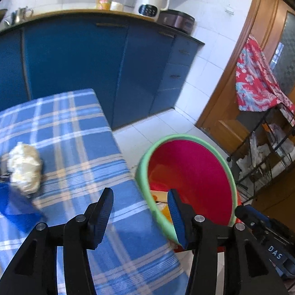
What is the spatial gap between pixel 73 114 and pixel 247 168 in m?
1.090

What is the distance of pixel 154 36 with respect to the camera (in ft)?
2.012

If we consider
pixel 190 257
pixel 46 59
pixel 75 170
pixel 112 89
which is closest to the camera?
pixel 75 170

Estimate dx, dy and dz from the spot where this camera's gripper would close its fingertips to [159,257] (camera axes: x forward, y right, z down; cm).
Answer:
(0.4, 2.1, 9.2)

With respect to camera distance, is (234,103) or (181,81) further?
(181,81)

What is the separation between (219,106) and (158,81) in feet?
1.923

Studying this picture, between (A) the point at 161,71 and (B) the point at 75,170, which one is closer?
(B) the point at 75,170

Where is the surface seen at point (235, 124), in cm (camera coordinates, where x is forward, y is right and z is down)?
(106.0, 77.8, -21.1)

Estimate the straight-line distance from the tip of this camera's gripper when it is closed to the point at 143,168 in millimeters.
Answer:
101

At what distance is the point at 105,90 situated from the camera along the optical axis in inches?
27.16

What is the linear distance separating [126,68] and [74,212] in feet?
2.426

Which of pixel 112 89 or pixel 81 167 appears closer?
pixel 81 167

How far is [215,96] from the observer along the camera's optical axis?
1069mm

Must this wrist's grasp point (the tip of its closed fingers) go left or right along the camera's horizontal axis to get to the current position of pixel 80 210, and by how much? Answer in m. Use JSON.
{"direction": "left", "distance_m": 0.078}

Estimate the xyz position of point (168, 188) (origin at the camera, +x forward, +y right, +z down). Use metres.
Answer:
(0.471, 0.073, 0.143)

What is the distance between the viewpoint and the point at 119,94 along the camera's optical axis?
783 mm

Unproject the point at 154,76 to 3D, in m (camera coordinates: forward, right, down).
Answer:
(0.888, 0.055, -0.495)

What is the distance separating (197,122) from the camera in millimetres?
1322

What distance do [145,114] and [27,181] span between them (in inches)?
42.93

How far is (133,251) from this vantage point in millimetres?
133

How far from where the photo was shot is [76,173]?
0.180m

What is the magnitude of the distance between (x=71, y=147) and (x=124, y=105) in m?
0.745

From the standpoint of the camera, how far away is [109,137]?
0.240m

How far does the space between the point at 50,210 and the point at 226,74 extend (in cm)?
129.0

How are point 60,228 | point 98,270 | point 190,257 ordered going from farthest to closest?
point 190,257 > point 98,270 > point 60,228

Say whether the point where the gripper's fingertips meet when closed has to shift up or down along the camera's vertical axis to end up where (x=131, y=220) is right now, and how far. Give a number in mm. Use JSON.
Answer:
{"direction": "down", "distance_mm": 50}

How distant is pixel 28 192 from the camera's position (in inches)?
4.66
